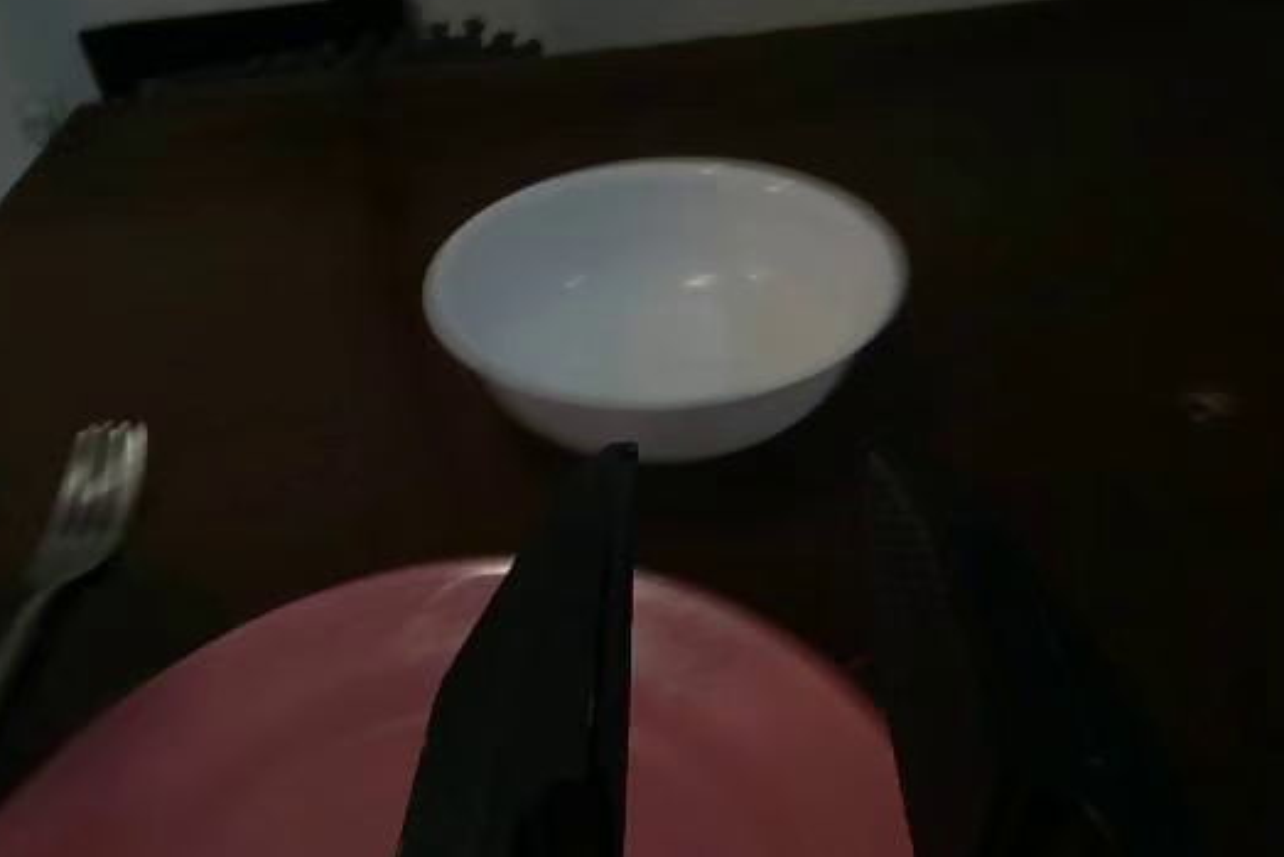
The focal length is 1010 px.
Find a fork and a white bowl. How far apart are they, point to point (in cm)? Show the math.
Fork: at (101, 482), depth ~ 35.1 cm
White bowl: at (669, 305), depth ~ 37.5 cm
Difference in the image plane ~ 20.9 cm
Depth difference = 37.5 - 35.1 = 2.4 cm
Total distance = sqrt(difference in the image plane**2 + depth difference**2) = sqrt(20.9**2 + 2.4**2) = 21.0 cm
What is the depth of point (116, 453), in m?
0.36
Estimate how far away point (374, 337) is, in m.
0.40
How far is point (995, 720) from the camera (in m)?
0.07
